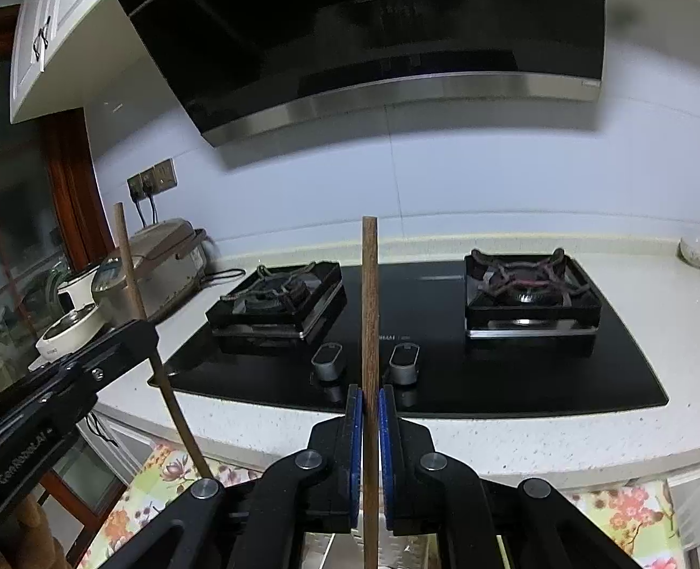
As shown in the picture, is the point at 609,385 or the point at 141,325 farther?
the point at 609,385

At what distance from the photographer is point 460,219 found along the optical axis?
0.76m

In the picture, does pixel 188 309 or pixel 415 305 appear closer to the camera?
pixel 415 305

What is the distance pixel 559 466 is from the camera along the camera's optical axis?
0.773 feet

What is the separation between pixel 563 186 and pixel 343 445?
80.0 centimetres

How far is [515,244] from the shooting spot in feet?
2.36

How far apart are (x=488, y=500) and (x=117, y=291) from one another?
2.781ft

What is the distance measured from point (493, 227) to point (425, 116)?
0.31 m

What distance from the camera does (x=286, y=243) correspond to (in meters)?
0.92

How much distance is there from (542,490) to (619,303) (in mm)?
586

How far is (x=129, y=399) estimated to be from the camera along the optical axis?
1.535ft

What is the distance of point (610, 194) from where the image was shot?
59.9 cm

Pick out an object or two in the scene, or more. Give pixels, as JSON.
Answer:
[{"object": "floral cloth", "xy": [629, 519]}]

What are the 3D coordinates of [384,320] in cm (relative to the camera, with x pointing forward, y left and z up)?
(54.3, -5.7, -5.9)

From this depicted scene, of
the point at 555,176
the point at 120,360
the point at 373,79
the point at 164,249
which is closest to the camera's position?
the point at 120,360

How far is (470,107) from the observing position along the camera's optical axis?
0.63 m

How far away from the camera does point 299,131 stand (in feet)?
2.52

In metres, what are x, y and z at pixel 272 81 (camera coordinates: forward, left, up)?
(0.590, 0.167, 0.432)
